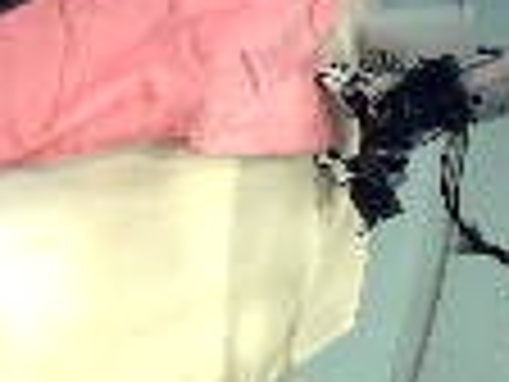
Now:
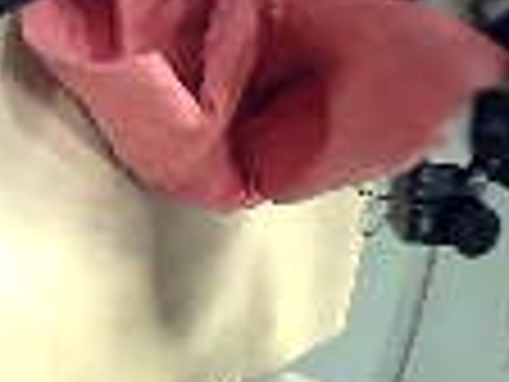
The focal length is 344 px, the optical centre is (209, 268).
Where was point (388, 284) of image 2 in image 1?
[399, 285]
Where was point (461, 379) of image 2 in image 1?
[476, 379]
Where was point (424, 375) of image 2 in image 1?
[437, 377]
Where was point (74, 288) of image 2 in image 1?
[28, 319]
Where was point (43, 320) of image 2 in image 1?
out of view
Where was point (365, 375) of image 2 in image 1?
out of view
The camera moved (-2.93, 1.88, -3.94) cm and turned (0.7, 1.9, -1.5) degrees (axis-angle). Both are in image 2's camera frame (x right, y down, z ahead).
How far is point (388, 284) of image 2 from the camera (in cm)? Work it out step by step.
In image 1: (399, 285)
Lens distortion: too large to triangulate
Depth ~ 119.6 cm
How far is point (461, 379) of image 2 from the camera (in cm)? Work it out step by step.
In image 1: (476, 379)
Lens distortion: too large to triangulate
Depth ~ 104.3 cm
